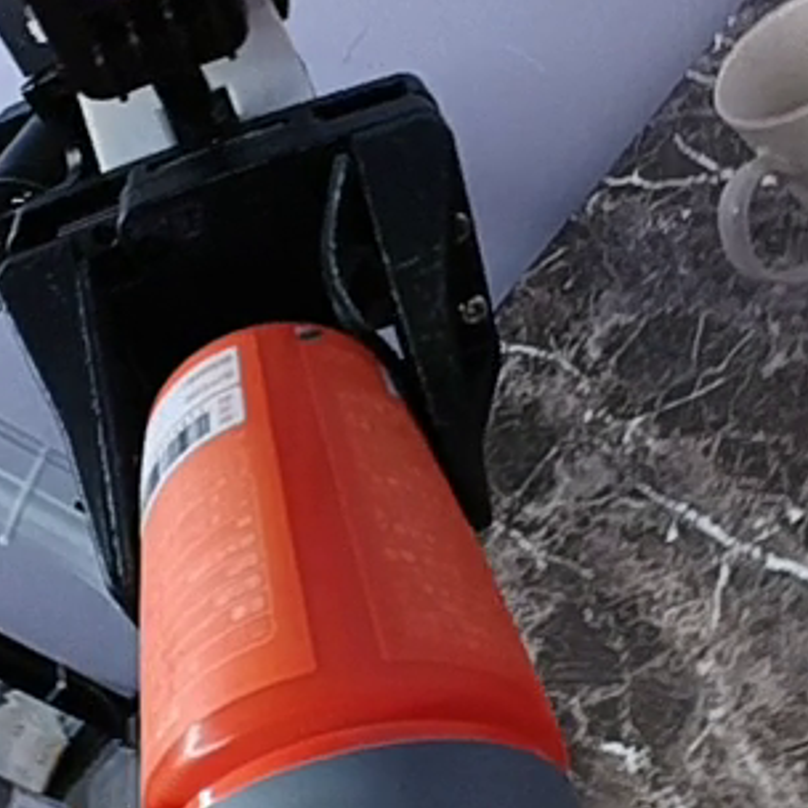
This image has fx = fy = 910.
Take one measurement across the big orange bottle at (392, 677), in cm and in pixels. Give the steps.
Actual span ≈ 4.4 cm
Edge pixels: (141, 700), (530, 666)
Span in pixels = √((530 - 141)² + (700 - 666)²) = 390 px
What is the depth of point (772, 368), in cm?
45.5
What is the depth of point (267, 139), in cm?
18.2
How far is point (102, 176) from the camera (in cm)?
19.3
